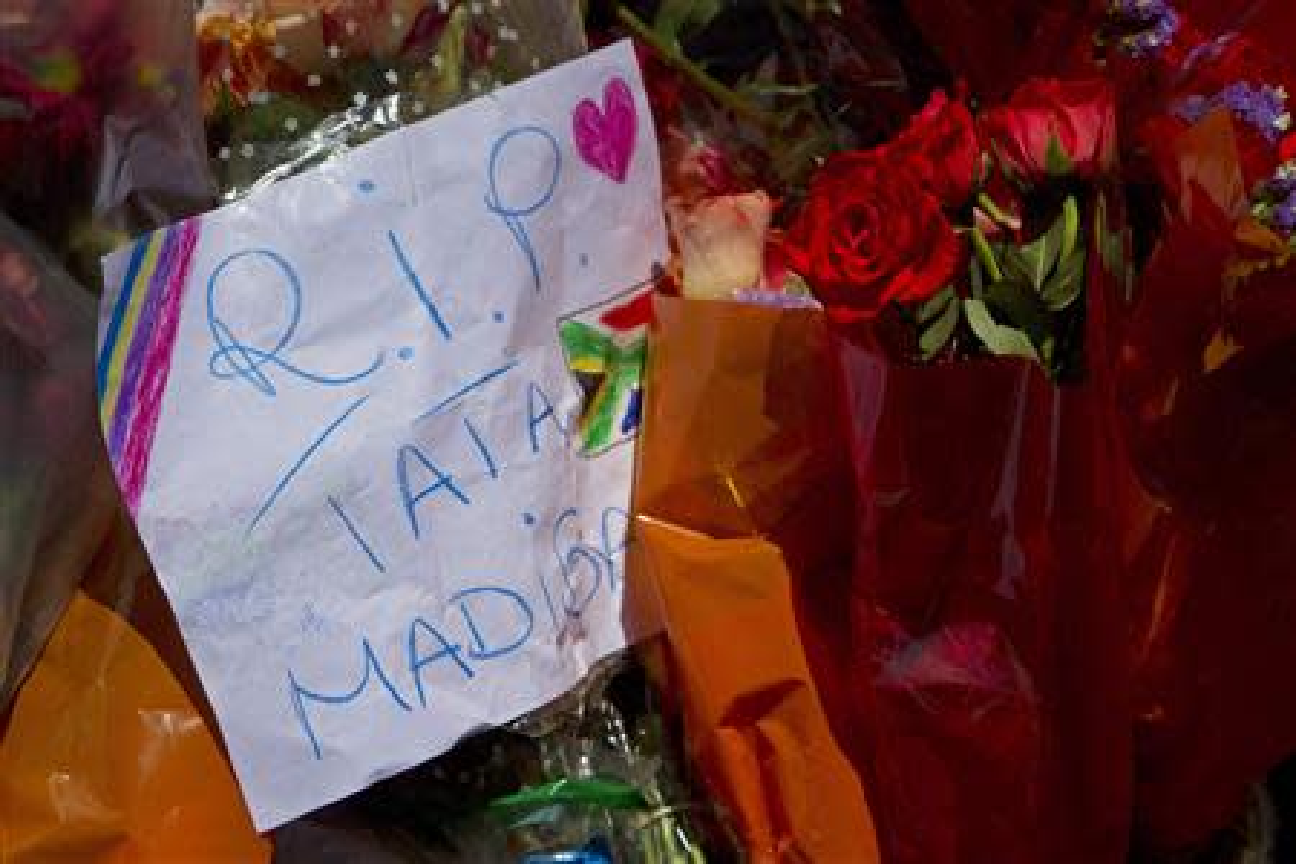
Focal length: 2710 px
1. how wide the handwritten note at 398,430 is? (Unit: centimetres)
21.0
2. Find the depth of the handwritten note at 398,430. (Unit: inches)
40.0
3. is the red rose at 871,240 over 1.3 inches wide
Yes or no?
yes
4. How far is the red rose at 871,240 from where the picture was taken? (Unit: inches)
38.8
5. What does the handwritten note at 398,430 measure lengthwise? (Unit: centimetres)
29.7
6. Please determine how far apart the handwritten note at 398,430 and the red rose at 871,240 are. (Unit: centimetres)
19.0
